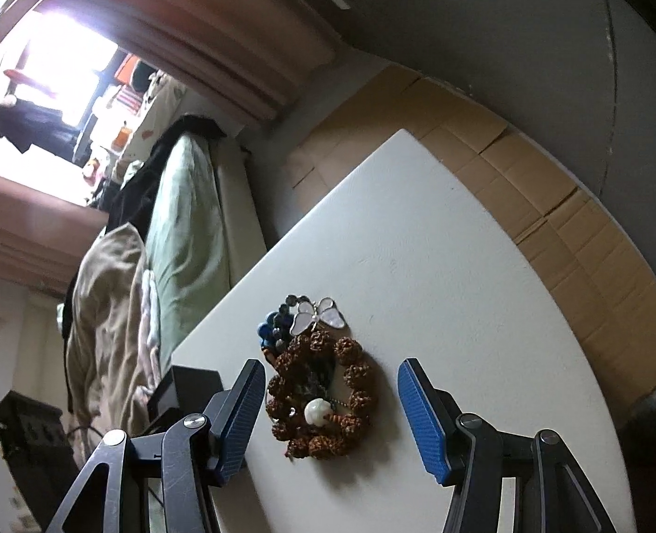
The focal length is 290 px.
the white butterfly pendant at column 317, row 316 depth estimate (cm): 21.6
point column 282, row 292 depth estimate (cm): 25.7
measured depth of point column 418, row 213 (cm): 18.9
